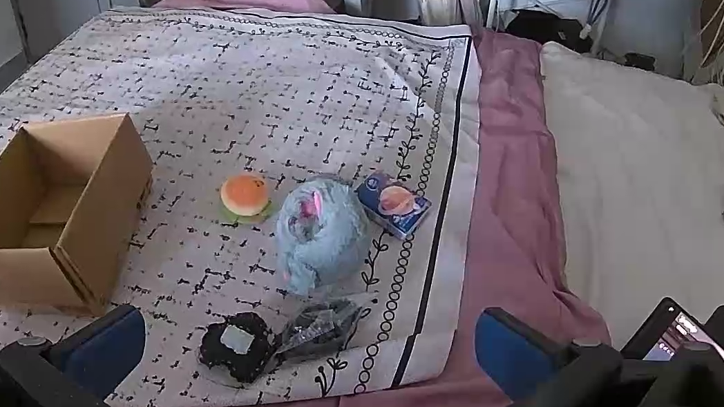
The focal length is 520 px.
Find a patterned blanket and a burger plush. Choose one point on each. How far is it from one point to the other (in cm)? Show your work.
Patterned blanket: pixel (224, 88), depth ≈ 74.2 cm
Burger plush: pixel (245, 197), depth ≈ 51.4 cm
Difference across the image ≈ 16.5 cm
Depth difference = 74.2 - 51.4 = 22.8 cm
Distance = √(difference across the image² + depth difference²) = √(16.5² + 22.8²) = 28.1 cm
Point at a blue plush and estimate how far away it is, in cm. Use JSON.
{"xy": [320, 231], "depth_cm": 44.4}
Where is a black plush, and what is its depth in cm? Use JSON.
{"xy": [238, 347], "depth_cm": 39.3}
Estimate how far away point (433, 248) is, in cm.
50.5
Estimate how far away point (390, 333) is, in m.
0.434
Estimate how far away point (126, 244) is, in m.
0.495
